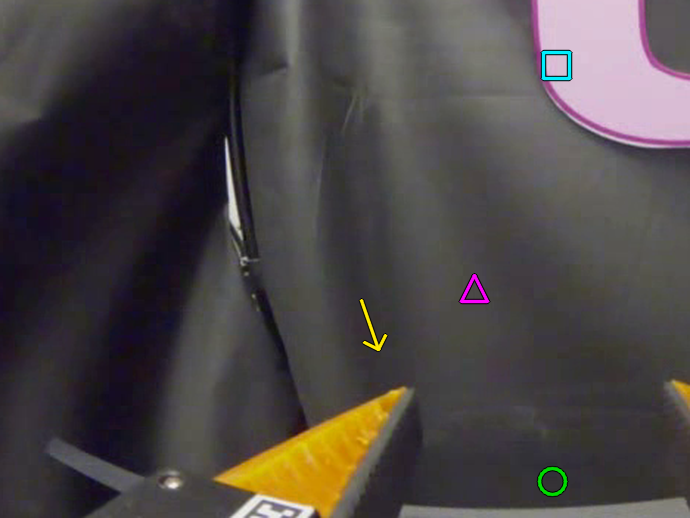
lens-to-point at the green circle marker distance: 0.366 metres
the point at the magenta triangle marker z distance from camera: 0.345 metres
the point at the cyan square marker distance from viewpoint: 0.284 metres
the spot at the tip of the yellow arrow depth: 0.387 metres
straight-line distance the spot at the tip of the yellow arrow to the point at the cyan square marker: 0.282 metres
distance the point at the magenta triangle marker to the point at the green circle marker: 0.223 metres
